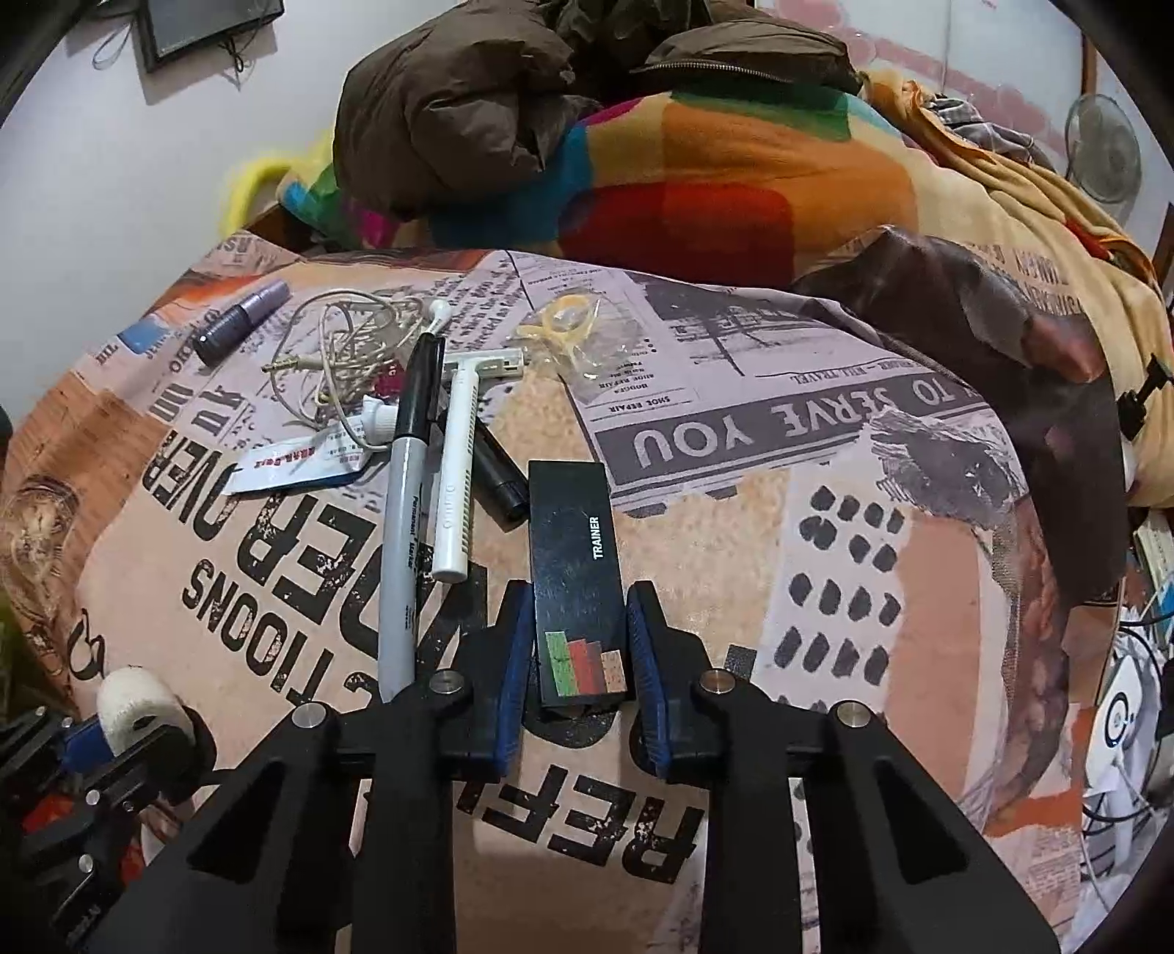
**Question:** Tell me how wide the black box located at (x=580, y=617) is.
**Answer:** 0.9 inches

